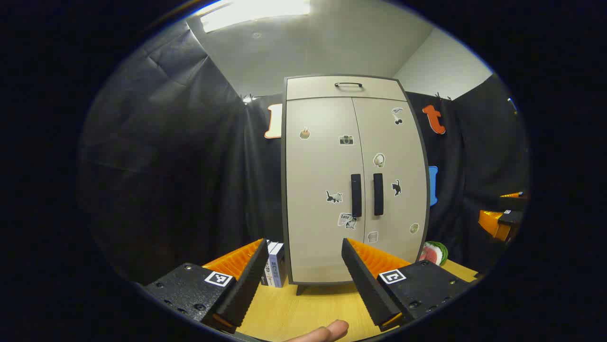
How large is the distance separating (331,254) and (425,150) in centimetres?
54.8

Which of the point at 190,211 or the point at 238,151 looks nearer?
the point at 190,211

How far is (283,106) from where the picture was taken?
1.684 feet

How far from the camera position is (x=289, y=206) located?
18.44 inches

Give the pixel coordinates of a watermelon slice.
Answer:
(434,252)

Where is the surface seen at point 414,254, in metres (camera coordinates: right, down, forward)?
(0.443, 0.365, 0.395)

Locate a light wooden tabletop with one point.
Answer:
(303,308)

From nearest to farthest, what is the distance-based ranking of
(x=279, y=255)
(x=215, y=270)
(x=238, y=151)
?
(x=215, y=270)
(x=279, y=255)
(x=238, y=151)

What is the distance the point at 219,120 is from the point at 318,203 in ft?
2.24

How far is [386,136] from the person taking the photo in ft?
1.50

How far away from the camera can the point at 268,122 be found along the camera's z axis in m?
1.00

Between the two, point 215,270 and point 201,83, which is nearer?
point 215,270

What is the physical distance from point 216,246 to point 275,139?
0.82m

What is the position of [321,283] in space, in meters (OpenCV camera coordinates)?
(0.069, 0.477, 0.434)

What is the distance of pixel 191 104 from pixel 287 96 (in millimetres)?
400

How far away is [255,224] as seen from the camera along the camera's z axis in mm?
920

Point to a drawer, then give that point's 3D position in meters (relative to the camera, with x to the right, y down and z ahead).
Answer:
[347,88], at (0.177, -0.383, 0.496)

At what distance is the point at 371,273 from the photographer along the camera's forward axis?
73mm

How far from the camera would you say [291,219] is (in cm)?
46.6

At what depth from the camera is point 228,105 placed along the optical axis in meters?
0.75

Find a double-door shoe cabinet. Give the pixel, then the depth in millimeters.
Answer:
(353, 180), 422 millimeters
